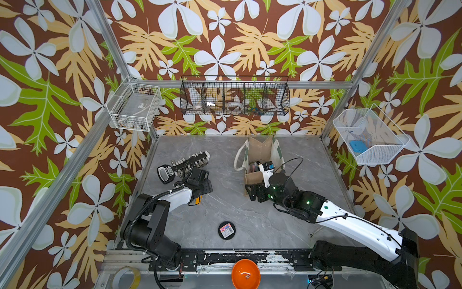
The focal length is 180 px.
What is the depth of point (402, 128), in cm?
68.1
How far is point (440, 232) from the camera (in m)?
0.552
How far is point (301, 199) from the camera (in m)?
0.541
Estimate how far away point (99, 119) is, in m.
0.717
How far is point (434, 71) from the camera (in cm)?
57.6
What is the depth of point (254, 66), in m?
0.886
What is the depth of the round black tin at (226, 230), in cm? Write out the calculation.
True span: about 8.2 cm
Edge pixels: (218, 230), (235, 230)
Span in the image = 235 - 218 = 17 px
Distance from the camera = focal length * true span / span in the image = 180 * 8.2 / 17 = 86.8 cm
